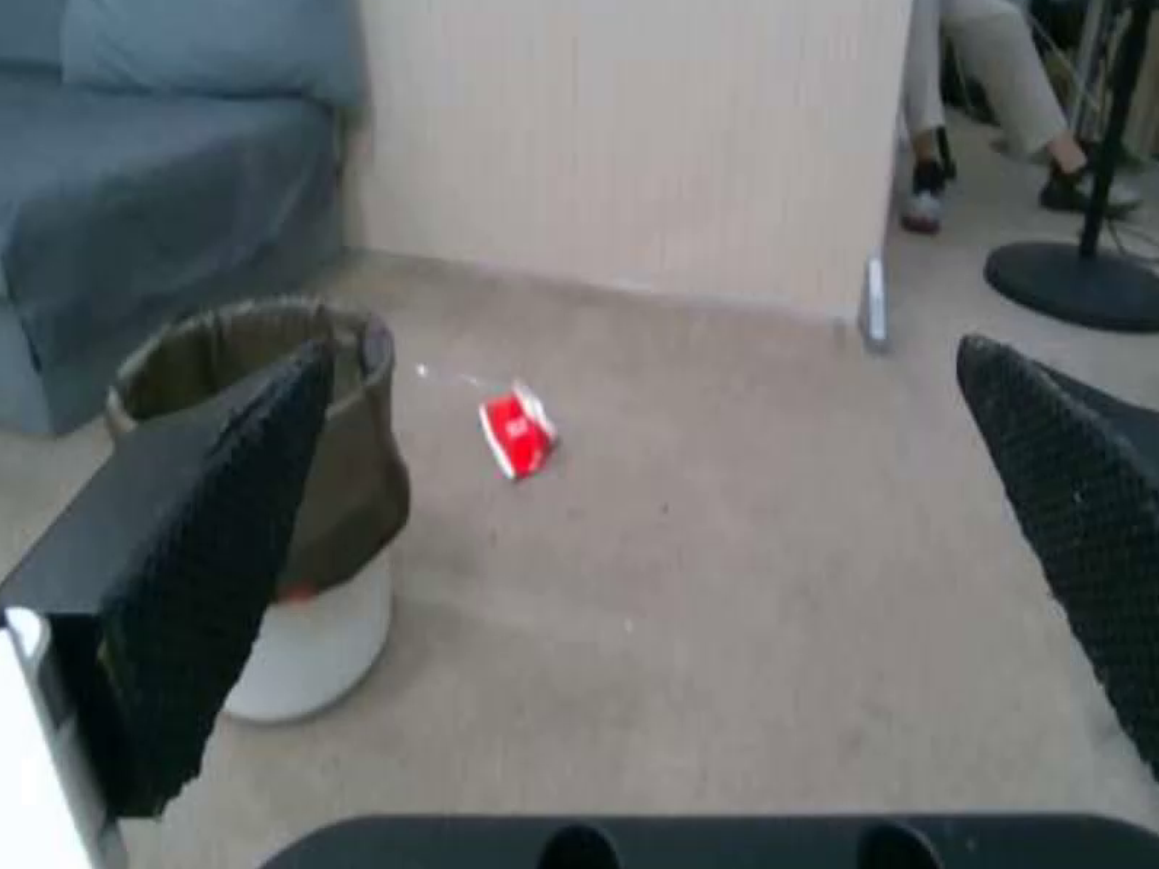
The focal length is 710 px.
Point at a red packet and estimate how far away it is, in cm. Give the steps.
Location: (517, 428)
Endpoints: (489, 447), (547, 417)
Apparent size = √((547 - 489)² + (447 - 417)²) = 65 px
Physical size ≈ 9.3 cm
Distance from the camera = focal length × physical size / apparent size = 710 × 9.3 / 65 = 101.6 cm
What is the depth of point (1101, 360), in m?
1.37
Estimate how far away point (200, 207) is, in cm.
120.5
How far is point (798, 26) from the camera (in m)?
1.35
